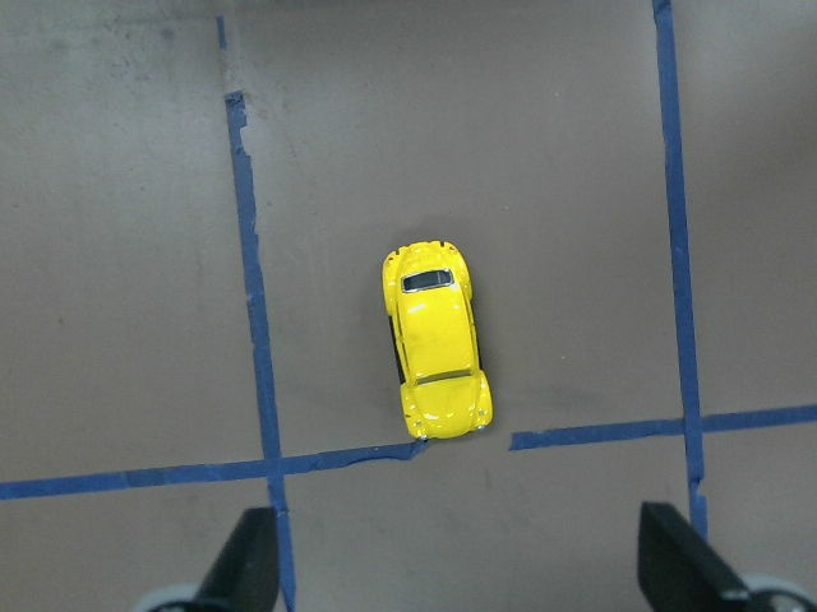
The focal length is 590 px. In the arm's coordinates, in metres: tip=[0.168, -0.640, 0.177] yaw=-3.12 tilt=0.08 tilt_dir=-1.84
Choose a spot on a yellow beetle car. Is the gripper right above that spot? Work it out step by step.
Yellow beetle car: pixel (427, 281)
Spot straight below the gripper: (429, 413)
Error right in the picture ≈ 0.000 m
Error up in the picture ≈ 0.069 m
Picture right, in the arm's axes = (cos(yaw), sin(yaw)) = (cos(-3.12), sin(-3.12)) = (-1.000, -0.022)
Picture up, in the arm's axes = (-sin(yaw), cos(yaw)) = (0.022, -1.000)
Move = error right * picture right + error up * picture up = 0.000 * (-1.000, -0.022) + 0.069 * (0.022, -1.000) = (0.002, -0.069) m
Target = tip + move = (0.168, -0.640) + (0.002, -0.069) = (0.170, -0.709) m
Distance to move = sqrt(0.002^2 + (-0.069)^2) = 0.069 m
Lined up (within 0.02 m)? 0.069 >= 0.02, so no
